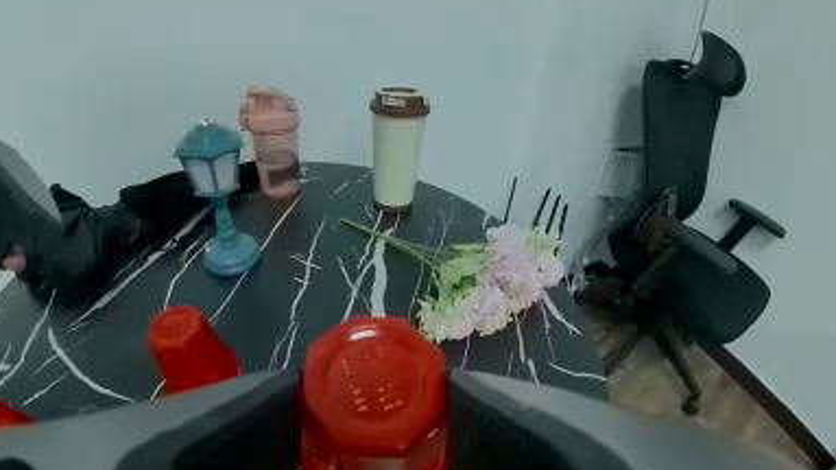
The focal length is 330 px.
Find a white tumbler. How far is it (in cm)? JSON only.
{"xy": [398, 108], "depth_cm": 44.1}
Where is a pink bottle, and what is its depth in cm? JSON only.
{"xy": [267, 112], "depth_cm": 50.2}
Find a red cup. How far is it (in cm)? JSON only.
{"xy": [372, 377], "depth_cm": 10.6}
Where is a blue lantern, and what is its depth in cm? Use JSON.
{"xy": [208, 149], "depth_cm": 32.1}
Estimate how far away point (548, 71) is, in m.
0.84
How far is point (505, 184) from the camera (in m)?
1.03
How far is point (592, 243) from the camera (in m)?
1.25
